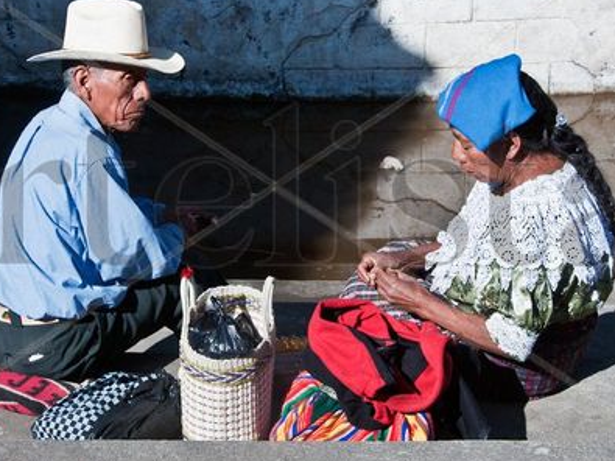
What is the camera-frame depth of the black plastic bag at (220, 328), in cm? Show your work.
Opposite edges: (188, 337), (261, 337)
Physical span across the line of sight ≈ 20.7 cm
Span in pixels = 261 − 188 = 73 px
Focal length ≈ 1200 px
Distance = focal length × physical span ÷ span in pixels = 1200 × 20.7 ÷ 73 = 340.3 cm
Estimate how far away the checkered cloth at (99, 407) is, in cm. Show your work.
Opposite edges: (42, 440), (162, 371)
Physical span across the line of sight ≈ 38.6 cm
Span in pixels = √((162 − 42)² + (440 − 371)²) = 138 px
Distance = focal length × physical span ÷ span in pixels = 1200 × 38.6 ÷ 138 = 335.7 cm
